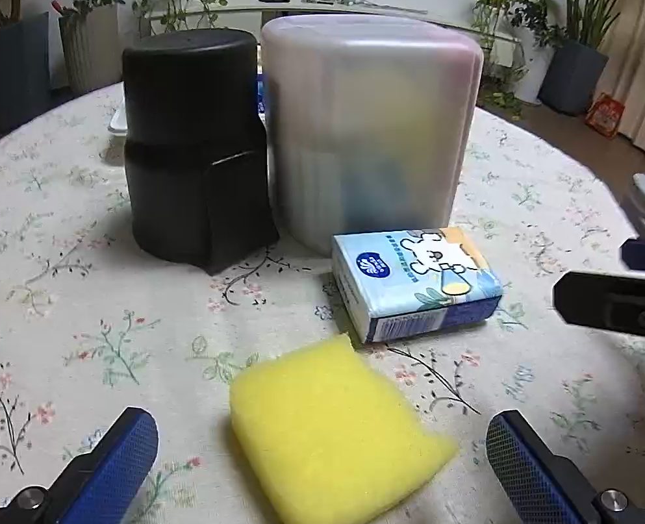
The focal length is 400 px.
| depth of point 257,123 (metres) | 0.189 |
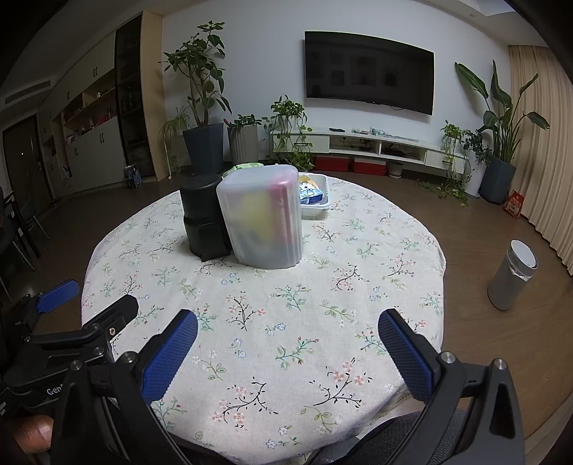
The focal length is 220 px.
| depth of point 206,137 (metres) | 1.765 |
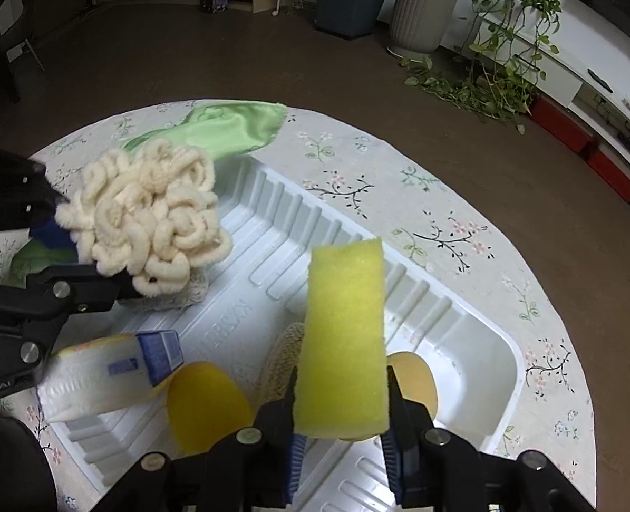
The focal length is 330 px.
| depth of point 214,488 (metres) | 0.054 |
